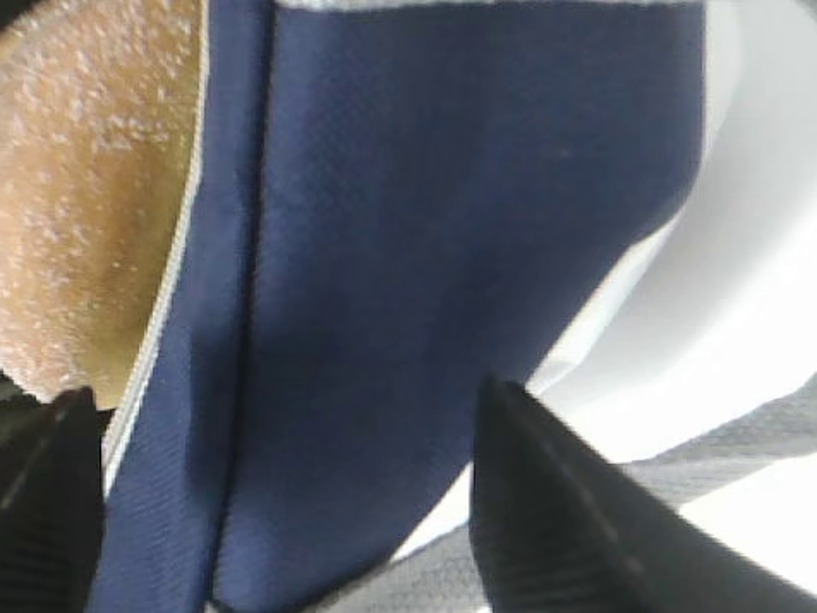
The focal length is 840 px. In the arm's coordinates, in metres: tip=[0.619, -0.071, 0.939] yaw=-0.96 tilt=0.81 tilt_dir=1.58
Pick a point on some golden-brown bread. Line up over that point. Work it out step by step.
Golden-brown bread: pixel (69, 126)
Where the gripper would land: (284, 444)
Offset right in the image ≈ -0.048 m
Offset up in the image ≈ 0.050 m
Image right, in the arm's axes = (cos(yaw), sin(yaw)) = (cos(-0.96), sin(-0.96)) = (0.574, -0.819)
Image up, in the arm's axes = (-sin(yaw), cos(yaw)) = (0.819, 0.574)
Move = offset right × image right + offset up × image up = -0.048 × (0.574, -0.819) + 0.050 × (0.819, 0.574) = (0.013, 0.068) m
Target = tip + move = (0.619, -0.071) + (0.013, 0.068) = (0.632, -0.003) m
Distance to move = √(0.013² + 0.068²) = 0.069 m
Lined up before moving (within 0.02 m)? 0.069 ≥ 0.02, so no
